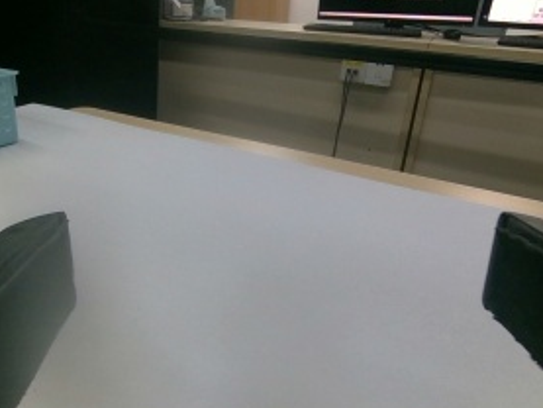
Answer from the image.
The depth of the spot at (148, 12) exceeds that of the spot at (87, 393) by 44.8 in.
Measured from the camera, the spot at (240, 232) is 13.3 in away.
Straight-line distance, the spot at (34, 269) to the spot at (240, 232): 10.7 in.
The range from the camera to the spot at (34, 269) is 2.6 in.
